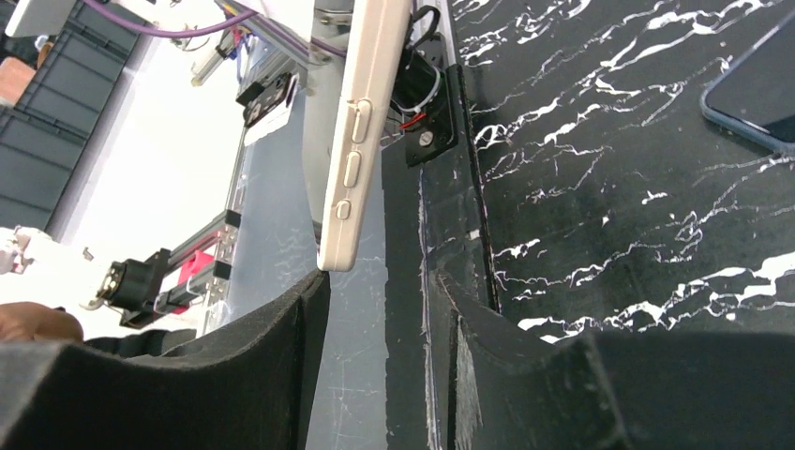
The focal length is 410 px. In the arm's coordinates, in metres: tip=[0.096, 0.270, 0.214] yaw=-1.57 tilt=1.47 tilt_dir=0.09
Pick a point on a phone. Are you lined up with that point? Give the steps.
Phone: at (379, 22)
Going straight down, the gripper lands at: (577, 370)
Error right in the image ~ 0.060 m (as if seen from straight overhead; perspective puts the point's pixel left of the landing spot)
Error up in the image ~ 0.017 m
Image right, in the arm's axes = (cos(yaw), sin(yaw)) = (cos(-1.57), sin(-1.57)) = (0.001, -1.000)
Image up, in the arm's axes = (-sin(yaw), cos(yaw)) = (1.000, 0.001)
Move = error right * image right + error up * image up = 0.060 * (0.001, -1.000) + 0.017 * (1.000, 0.001) = (0.017, -0.060) m
Target = tip + move = (0.096, 0.270) + (0.017, -0.060) = (0.113, 0.210) m
Distance to move = sqrt(0.017**2 + (-0.060)**2) = 0.062 m
Lined up (within 0.02 m)? 0.062 >= 0.02, so no
